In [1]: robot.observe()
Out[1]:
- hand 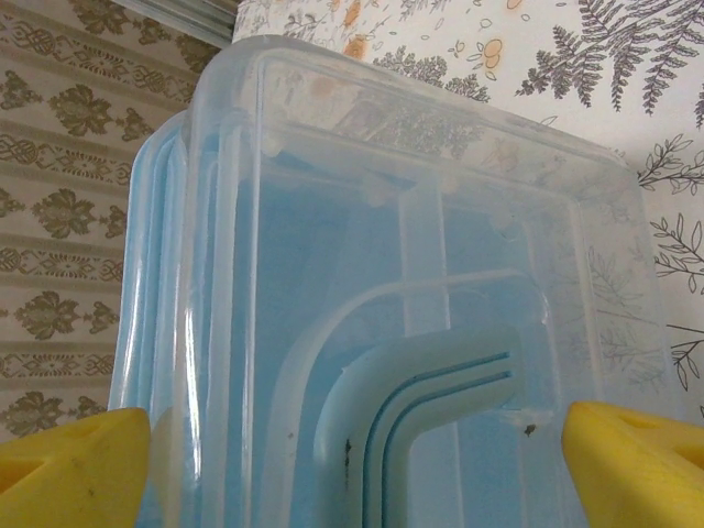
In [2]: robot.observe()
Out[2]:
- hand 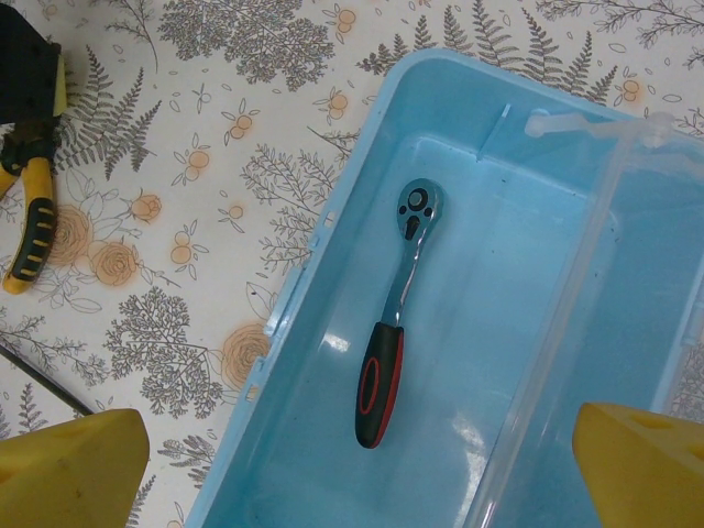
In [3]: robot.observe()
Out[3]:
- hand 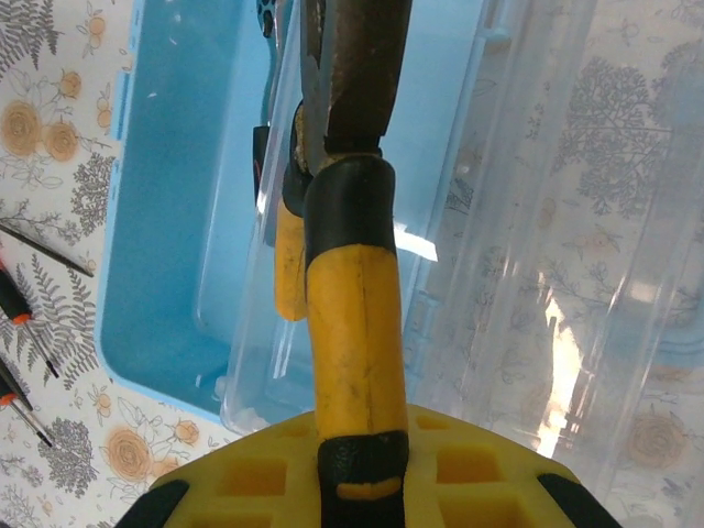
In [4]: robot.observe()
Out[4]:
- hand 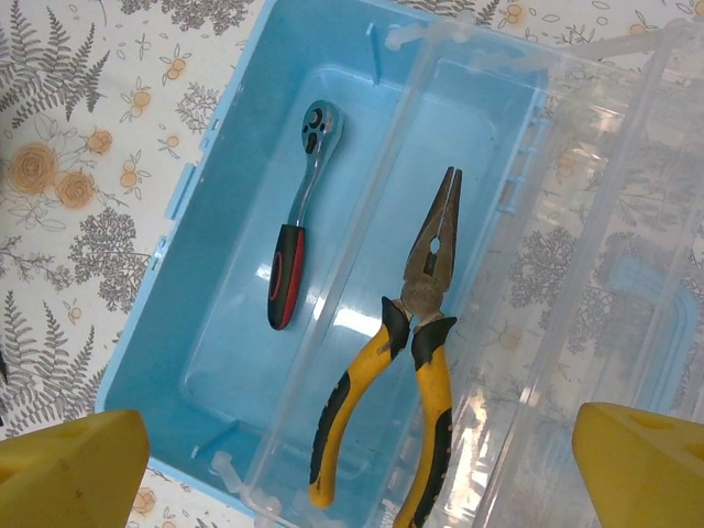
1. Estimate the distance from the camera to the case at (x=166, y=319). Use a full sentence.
The case at (x=166, y=319) lies at roughly 245 millimetres from the camera.
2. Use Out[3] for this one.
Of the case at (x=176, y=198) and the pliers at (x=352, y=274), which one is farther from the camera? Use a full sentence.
Comparing how far the pliers at (x=352, y=274) and the case at (x=176, y=198) are from the camera, the farther is the case.
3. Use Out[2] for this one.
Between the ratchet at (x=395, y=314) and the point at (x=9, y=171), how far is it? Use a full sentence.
From the point at (x=9, y=171) to the ratchet at (x=395, y=314) it is 255 millimetres.
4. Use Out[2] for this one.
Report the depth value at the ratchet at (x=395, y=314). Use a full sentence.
The camera depth at the ratchet at (x=395, y=314) is 234 millimetres.
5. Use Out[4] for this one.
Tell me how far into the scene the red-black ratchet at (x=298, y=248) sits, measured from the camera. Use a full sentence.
The distance from the camera to the red-black ratchet at (x=298, y=248) comes out to 269 millimetres.
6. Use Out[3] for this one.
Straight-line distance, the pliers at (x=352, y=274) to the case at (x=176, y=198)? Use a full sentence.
The case at (x=176, y=198) lies at a distance from the pliers at (x=352, y=274) of about 207 millimetres.
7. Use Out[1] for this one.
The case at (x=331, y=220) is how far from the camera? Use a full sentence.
From the lens, the case at (x=331, y=220) is about 91 millimetres away.
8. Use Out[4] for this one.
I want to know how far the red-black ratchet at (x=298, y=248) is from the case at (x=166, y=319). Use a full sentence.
Measured point to point, the red-black ratchet at (x=298, y=248) and the case at (x=166, y=319) are 87 millimetres apart.
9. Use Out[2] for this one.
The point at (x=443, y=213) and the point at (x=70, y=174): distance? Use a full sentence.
Going straight from the point at (x=443, y=213) to the point at (x=70, y=174) covers 239 millimetres.
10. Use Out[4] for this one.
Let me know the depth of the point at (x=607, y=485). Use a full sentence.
As far as I can tell, the point at (x=607, y=485) is 83 millimetres from the camera.
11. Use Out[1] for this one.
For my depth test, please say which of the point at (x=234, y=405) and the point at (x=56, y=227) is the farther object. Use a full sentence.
Comparing the point at (x=56, y=227) and the point at (x=234, y=405), the more distant object is the point at (x=56, y=227).
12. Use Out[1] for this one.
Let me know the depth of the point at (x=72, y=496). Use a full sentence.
The distance from the camera to the point at (x=72, y=496) comes out to 68 millimetres.
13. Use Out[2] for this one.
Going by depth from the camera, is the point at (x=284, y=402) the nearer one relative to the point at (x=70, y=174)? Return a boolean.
True
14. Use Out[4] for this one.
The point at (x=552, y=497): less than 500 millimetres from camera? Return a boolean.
True
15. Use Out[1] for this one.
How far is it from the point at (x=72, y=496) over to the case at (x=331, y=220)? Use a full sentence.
The 3D distance between the point at (x=72, y=496) and the case at (x=331, y=220) comes to 66 millimetres.
